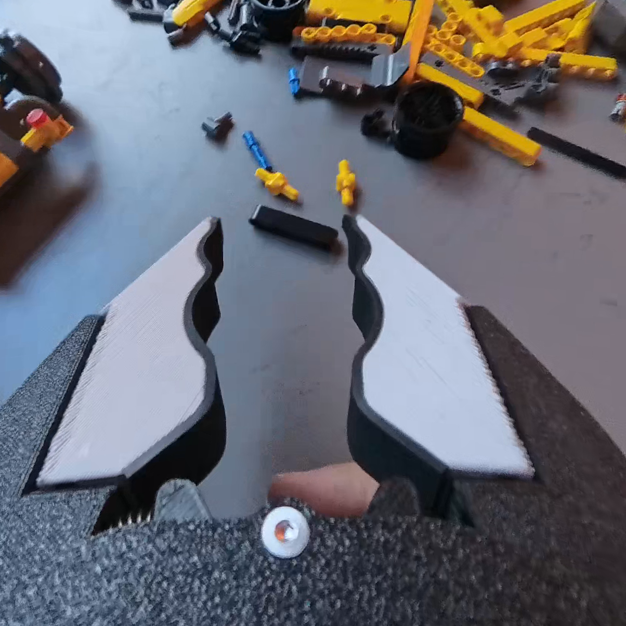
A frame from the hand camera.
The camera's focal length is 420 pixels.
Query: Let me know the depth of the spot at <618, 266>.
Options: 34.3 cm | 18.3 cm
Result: 18.3 cm
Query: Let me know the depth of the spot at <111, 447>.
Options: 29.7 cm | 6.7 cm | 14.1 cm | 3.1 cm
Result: 6.7 cm
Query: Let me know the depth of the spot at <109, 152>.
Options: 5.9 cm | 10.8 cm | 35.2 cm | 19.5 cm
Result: 19.5 cm
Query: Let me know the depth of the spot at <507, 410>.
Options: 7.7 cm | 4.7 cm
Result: 7.7 cm
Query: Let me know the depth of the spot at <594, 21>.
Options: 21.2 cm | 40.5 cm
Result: 21.2 cm
